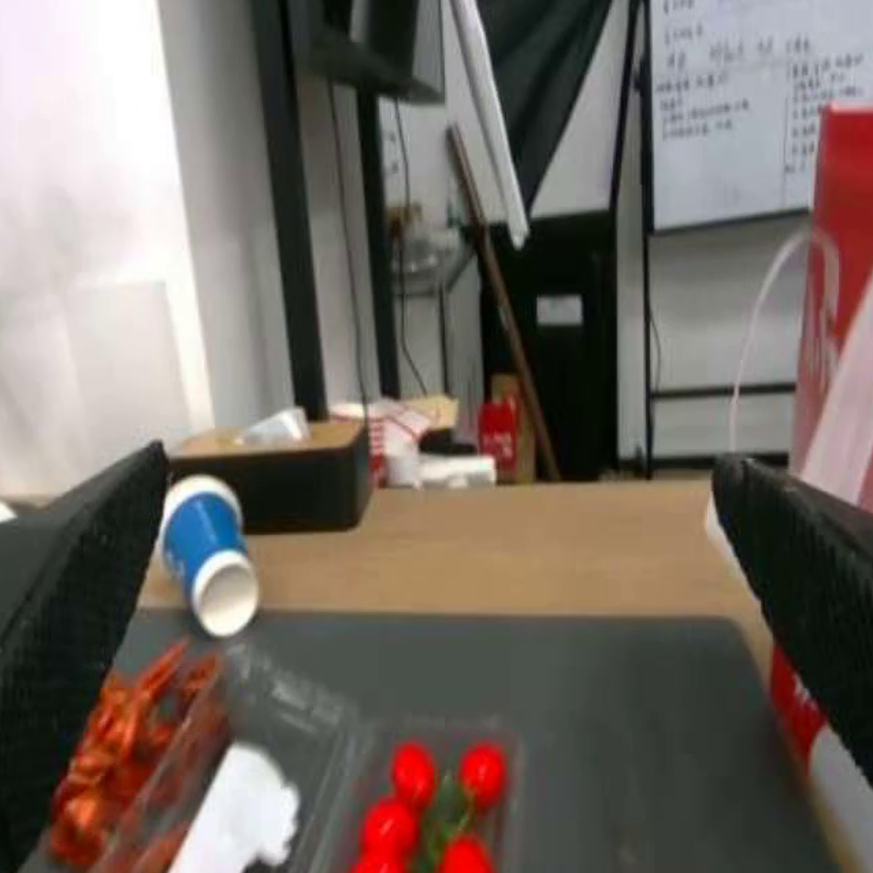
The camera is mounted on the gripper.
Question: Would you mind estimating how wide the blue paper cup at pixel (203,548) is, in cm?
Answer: 7.9 cm

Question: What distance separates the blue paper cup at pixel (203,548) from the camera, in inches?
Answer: 24.1 in

